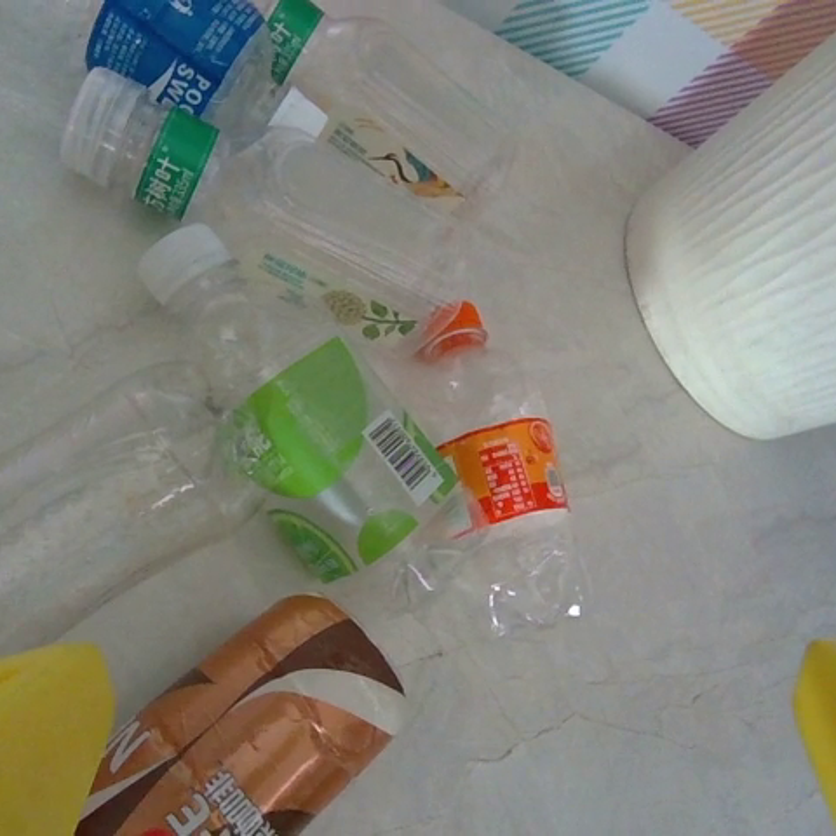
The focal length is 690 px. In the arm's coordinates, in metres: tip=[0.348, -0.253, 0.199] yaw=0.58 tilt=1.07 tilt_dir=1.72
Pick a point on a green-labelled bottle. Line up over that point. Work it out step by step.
Green-labelled bottle: at (335, 462)
Going straight down, the gripper lands at: (168, 723)
Gap right in the image ≈ 0.040 m
Gap up in the image ≈ 0.084 m
Image right, in the arm's axes = (cos(yaw), sin(yaw)) = (cos(0.58), sin(0.58)) = (0.836, 0.548)
Image up, in the arm's axes = (-sin(yaw), cos(yaw)) = (-0.548, 0.836)
Move = gap right * image right + gap up * image up = 0.040 * (0.836, 0.548) + 0.084 * (-0.548, 0.836) = (-0.013, 0.092) m
New position = tip + move = (0.348, -0.253) + (-0.013, 0.092) = (0.335, -0.161) m
Distance to move = sqrt((-0.013)^2 + 0.092^2) = 0.093 m
Already lined up (within 0.02 m)? 0.093 >= 0.02, so no
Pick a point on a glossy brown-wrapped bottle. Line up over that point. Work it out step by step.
Glossy brown-wrapped bottle: at (248, 714)
Going straight down, the gripper lands at: (168, 723)
Gap right in the image ≈ 0.019 m
Gap up in the image ≈ 0.003 m
Image right, in the arm's axes = (cos(yaw), sin(yaw)) = (cos(0.58), sin(0.58)) = (0.836, 0.548)
Image up, in the arm's axes = (-sin(yaw), cos(yaw)) = (-0.548, 0.836)
Move = gap right * image right + gap up * image up = 0.019 * (0.836, 0.548) + 0.003 * (-0.548, 0.836) = (0.014, 0.013) m
New position = tip + move = (0.348, -0.253) + (0.014, 0.013) = (0.362, -0.240) m
Distance to move = sqrt(0.014^2 + 0.013^2) = 0.019 m
Already lined up (within 0.02 m)? 0.019 < 0.02, so yes
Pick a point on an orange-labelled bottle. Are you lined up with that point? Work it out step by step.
Orange-labelled bottle: at (500, 479)
Going straight down, the gripper lands at: (168, 723)
Gap right in the image ≈ 0.118 m
Gap up in the image ≈ 0.096 m
Image right, in the arm's axes = (cos(yaw), sin(yaw)) = (cos(0.58), sin(0.58)) = (0.836, 0.548)
Image up, in the arm's axes = (-sin(yaw), cos(yaw)) = (-0.548, 0.836)
Move = gap right * image right + gap up * image up = 0.118 * (0.836, 0.548) + 0.096 * (-0.548, 0.836) = (0.046, 0.145) m
New position = tip + move = (0.348, -0.253) + (0.046, 0.145) = (0.394, -0.108) m
Distance to move = sqrt(0.046^2 + 0.145^2) = 0.152 m
Lined up (within 0.02 m)? 0.152 >= 0.02, so no
